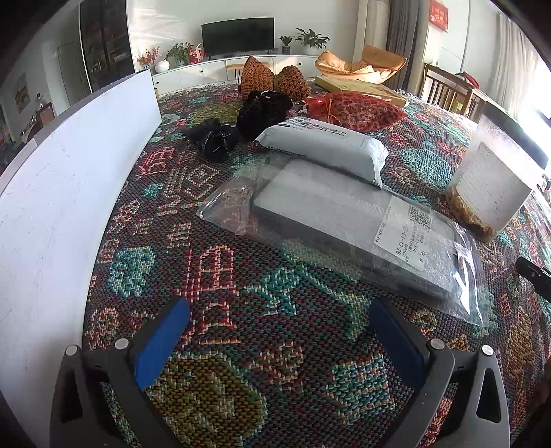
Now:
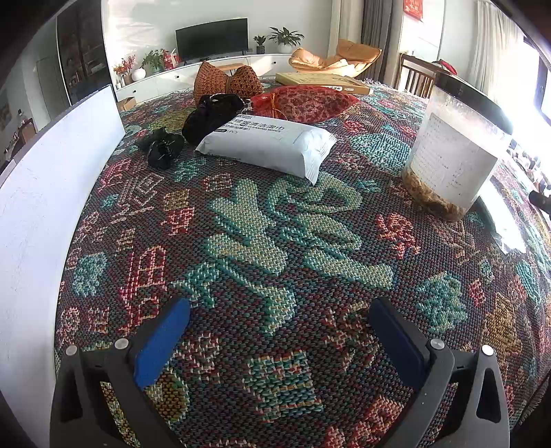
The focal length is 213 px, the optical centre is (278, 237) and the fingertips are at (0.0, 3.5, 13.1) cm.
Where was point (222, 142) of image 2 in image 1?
[286, 137]
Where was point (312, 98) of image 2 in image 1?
[366, 108]
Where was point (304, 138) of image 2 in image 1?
[368, 145]
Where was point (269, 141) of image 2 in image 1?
[335, 141]
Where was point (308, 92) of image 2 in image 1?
[362, 101]
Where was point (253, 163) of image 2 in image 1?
[319, 162]
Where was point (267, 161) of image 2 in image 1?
[335, 160]
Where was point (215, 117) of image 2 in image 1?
[273, 114]
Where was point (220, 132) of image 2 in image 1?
[284, 127]
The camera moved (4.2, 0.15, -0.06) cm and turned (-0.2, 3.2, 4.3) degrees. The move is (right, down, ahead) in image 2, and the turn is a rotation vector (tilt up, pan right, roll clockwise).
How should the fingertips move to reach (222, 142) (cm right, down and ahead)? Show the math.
Match in image 1: (286, 137)
Lens distortion: too large to triangulate
Depth by eye ≈ 17.7 cm
Right of the camera ≈ -5.2 cm
Down from the camera ≈ -8.7 cm
Offset = (right, down, depth) - fingertips = (-5.2, -8.7, 17.7) - (0.0, 3.5, 13.1) = (-5.2, -12.2, 4.6) cm
Is that point where the fingertips would close? no
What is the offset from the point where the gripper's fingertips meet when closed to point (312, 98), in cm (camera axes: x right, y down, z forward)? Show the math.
Match in image 1: (366, 108)
Lens distortion: too large to triangulate
Depth by eye ≈ 21.0 cm
Right of the camera ≈ 4.0 cm
Down from the camera ≈ -16.4 cm
Offset = (right, down, depth) - fingertips = (4.0, -16.4, 21.0) - (0.0, 3.5, 13.1) = (4.0, -19.9, 7.9) cm
Is that point where the fingertips would close? no
